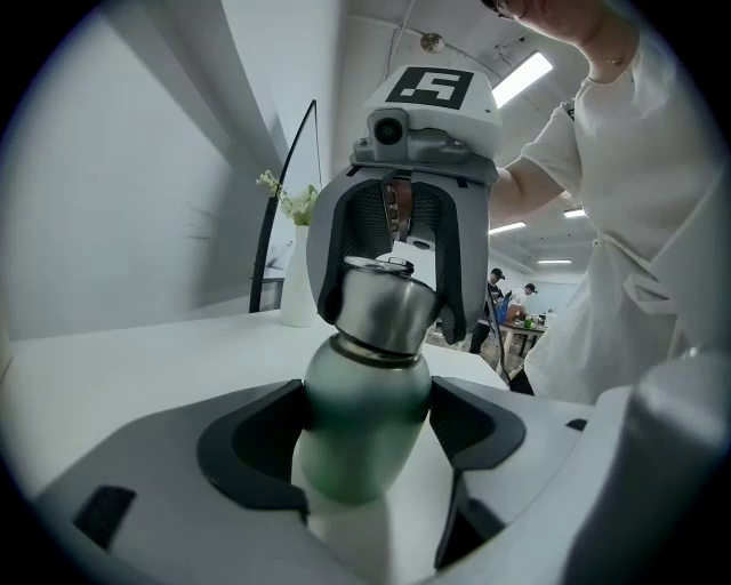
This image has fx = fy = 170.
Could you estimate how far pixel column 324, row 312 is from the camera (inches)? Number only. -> 3.5
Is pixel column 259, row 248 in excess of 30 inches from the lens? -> no
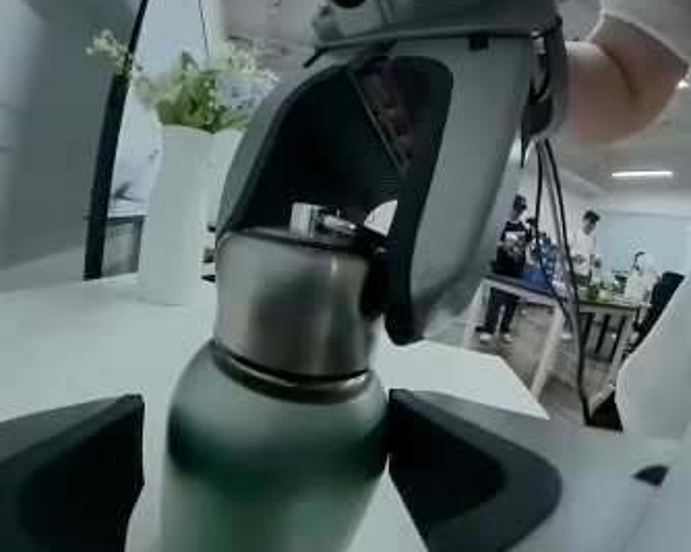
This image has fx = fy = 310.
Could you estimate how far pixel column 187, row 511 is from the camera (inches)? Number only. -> 3.2
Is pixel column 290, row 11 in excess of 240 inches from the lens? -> no
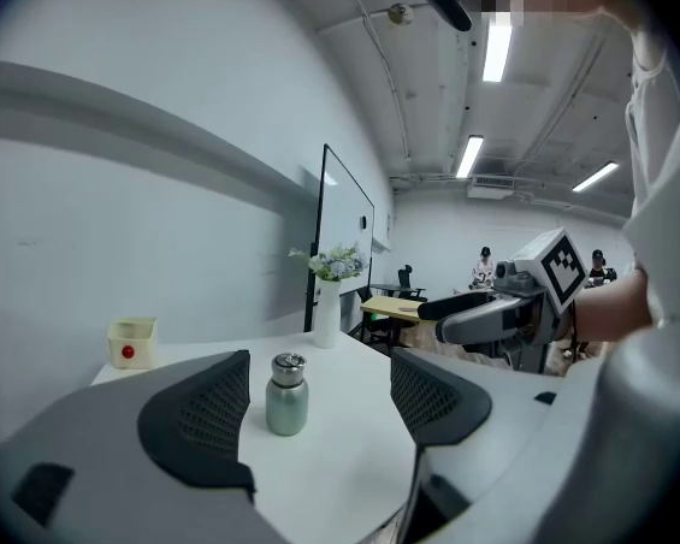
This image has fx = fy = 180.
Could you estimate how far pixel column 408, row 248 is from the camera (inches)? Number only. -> 189.5
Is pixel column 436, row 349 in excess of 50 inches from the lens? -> yes
